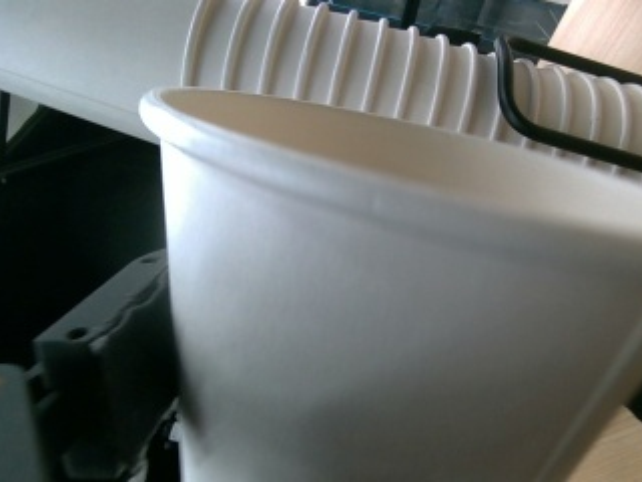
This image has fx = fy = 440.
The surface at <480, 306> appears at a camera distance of 0.04m.
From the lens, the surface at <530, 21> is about 1.78m away.
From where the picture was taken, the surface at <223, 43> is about 0.18m away.
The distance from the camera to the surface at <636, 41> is 0.30m.
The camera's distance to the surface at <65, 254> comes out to 1.49m.
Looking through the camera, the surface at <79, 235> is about 1.51m away.
